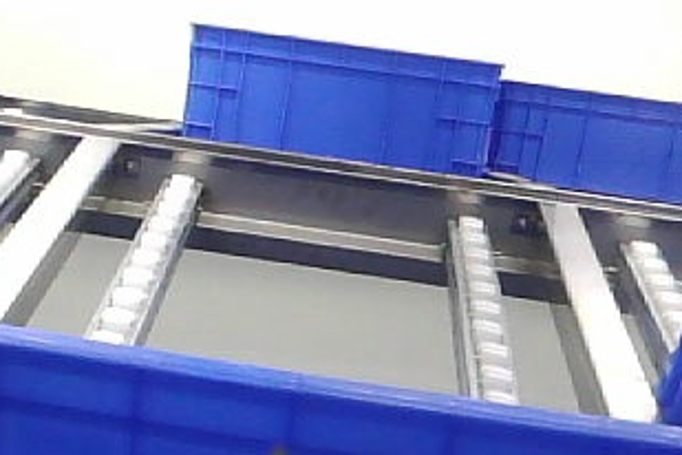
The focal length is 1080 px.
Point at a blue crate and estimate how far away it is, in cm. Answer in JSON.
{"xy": [385, 107], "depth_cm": 138.5}
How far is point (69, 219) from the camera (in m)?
0.948
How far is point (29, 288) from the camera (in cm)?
84.9
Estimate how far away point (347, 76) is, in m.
1.376
